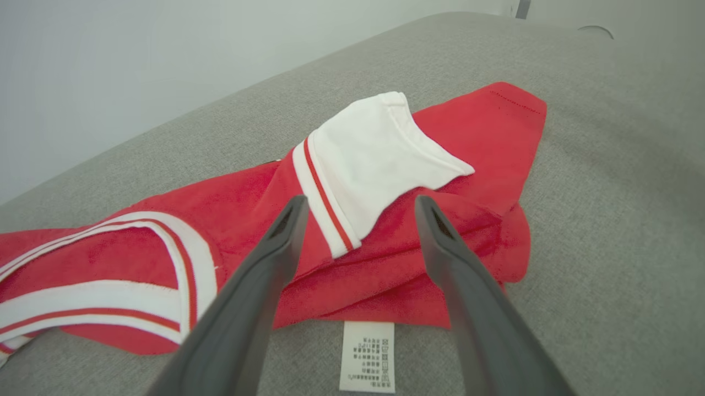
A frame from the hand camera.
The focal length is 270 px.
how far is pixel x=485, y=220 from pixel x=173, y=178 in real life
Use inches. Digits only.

9

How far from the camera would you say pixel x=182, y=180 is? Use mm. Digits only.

214

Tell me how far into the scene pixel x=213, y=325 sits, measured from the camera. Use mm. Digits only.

59

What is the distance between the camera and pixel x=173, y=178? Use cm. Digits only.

22

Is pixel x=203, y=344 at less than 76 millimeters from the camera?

Yep.

